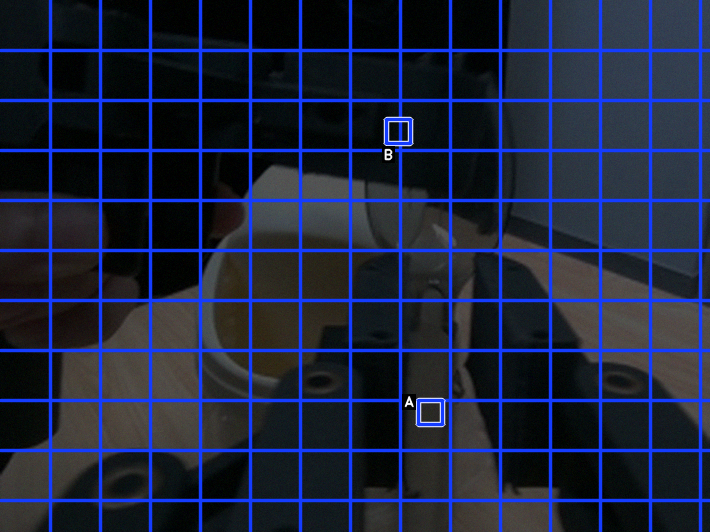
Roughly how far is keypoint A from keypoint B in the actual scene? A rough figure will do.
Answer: 5 cm
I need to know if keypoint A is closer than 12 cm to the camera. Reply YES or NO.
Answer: YES
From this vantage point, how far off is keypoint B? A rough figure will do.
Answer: 8 cm
